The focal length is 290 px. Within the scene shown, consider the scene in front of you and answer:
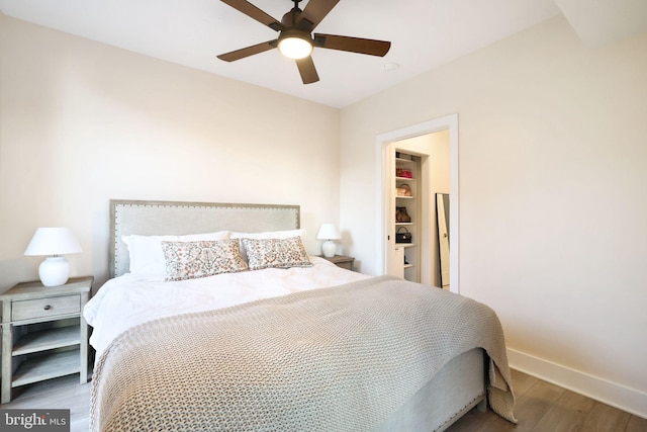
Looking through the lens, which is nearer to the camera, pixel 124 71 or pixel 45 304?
pixel 45 304

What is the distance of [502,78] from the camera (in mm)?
2502

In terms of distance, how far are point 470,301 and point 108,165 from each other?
3.14 meters

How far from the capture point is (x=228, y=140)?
10.7 ft

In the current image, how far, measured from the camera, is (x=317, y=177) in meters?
4.01

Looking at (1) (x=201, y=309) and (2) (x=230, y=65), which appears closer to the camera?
(1) (x=201, y=309)

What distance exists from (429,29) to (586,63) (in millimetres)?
1150

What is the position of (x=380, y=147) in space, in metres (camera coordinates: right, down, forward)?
(0.71, -0.86, 3.61)

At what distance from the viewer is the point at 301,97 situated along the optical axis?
3807 millimetres

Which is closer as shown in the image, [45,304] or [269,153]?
[45,304]

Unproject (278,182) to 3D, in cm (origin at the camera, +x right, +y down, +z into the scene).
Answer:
(-57, -42, 366)

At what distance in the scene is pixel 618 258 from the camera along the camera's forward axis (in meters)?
1.95

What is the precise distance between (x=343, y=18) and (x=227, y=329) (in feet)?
7.61

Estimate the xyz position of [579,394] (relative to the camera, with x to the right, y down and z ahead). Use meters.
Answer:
(1.84, 1.28, 2.07)

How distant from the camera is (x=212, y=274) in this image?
2367mm

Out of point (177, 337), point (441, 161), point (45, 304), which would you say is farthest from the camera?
point (441, 161)

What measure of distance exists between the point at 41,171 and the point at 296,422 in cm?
283

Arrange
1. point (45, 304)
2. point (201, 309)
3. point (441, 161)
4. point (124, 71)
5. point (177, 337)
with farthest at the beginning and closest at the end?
point (441, 161)
point (124, 71)
point (45, 304)
point (201, 309)
point (177, 337)

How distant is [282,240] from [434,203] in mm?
2671

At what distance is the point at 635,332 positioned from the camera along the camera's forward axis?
1.89 meters

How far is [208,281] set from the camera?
2.19 m

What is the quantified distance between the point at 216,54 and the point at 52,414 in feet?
9.89

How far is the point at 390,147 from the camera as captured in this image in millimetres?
3674
